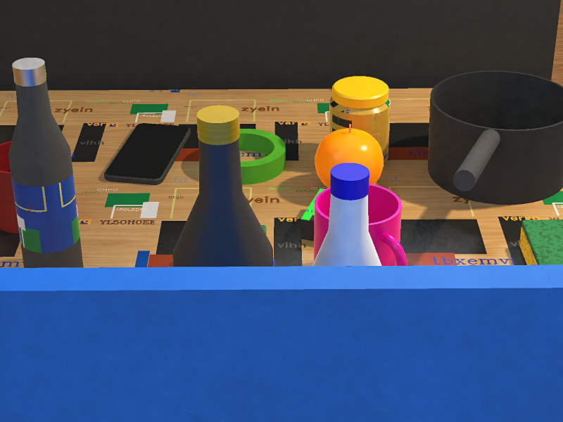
the bottle at pixel (42, 176) vs the phone at pixel (148, 154), which is further away

the phone

Estimate depth: the pot at pixel (515, 152).

1.26 m

Given 0.5 m, is pixel (33, 225) nearer the camera than that? Write 1 for yes and 0 for no.

0

Which object has the greater depth, pixel (248, 148) or pixel (365, 411)?

pixel (248, 148)

Is the camera more than 2.6 m away from pixel (278, 150)? Write 1 for yes and 0 for no.

0

How far away from the viewer does pixel (81, 174) sit?

1.37 m

What is the distance between the camera and pixel (225, 263)?

0.82 m

please estimate depth for pixel (540, 73)

1.60 m

